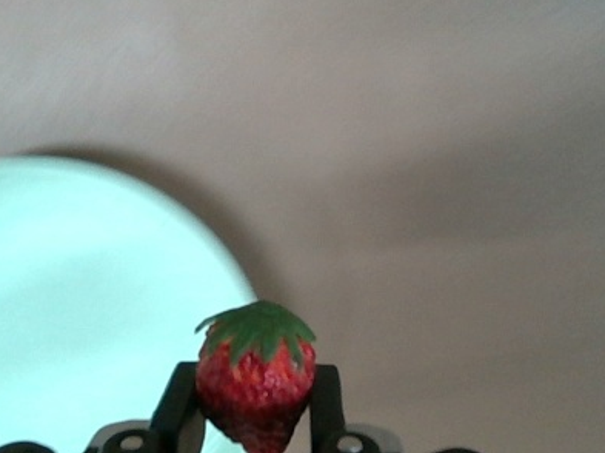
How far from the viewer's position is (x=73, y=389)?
0.308 metres

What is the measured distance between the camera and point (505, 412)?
31.1 centimetres

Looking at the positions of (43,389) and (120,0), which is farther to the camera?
(43,389)

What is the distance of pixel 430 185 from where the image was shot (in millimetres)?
274

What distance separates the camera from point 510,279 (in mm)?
288

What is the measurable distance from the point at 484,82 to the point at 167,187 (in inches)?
5.91

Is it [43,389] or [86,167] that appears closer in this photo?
[86,167]

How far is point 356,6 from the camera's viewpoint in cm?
25.0

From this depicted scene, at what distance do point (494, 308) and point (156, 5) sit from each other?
0.690ft

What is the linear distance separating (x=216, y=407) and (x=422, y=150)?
0.541 ft

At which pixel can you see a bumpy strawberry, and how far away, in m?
[253, 381], 0.138 m

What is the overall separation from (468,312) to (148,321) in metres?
0.156

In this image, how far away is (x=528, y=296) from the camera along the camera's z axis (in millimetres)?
291

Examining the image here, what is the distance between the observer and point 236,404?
5.51 inches

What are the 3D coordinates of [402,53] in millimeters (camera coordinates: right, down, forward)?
(43, -75, 255)

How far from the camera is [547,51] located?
254 mm

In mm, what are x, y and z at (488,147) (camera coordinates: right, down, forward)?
(84, -36, 268)

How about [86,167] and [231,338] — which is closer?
[231,338]
